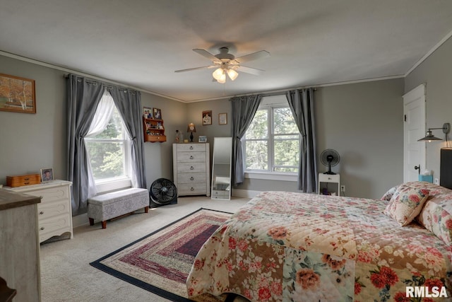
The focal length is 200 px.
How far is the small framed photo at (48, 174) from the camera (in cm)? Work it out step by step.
Edge pixels: (47, 168), (47, 181)
True size ~ 18.6 cm
Apparent size = 181 - 168 = 13 px
Distance = focal length * true size / apparent size = 200 * 18.6 / 13 = 286.2 cm
